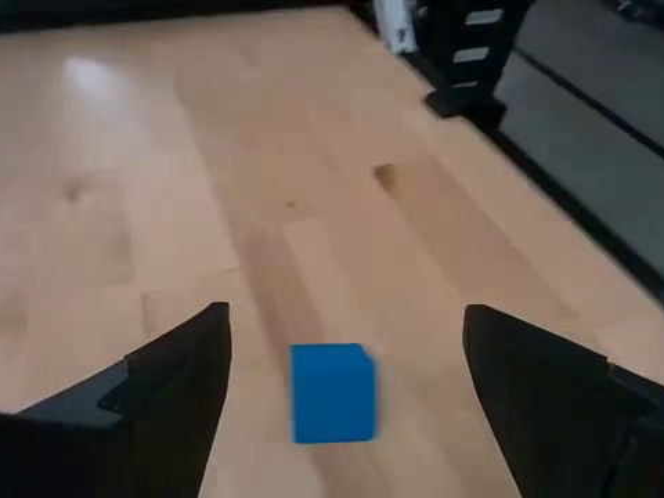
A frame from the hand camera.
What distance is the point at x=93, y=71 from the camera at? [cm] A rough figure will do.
33

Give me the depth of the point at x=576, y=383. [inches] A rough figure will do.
3

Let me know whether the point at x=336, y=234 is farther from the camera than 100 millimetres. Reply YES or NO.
YES.

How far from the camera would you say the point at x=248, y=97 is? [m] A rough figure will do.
0.32

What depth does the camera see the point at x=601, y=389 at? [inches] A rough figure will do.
3

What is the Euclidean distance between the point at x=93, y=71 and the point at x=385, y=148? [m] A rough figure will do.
0.23

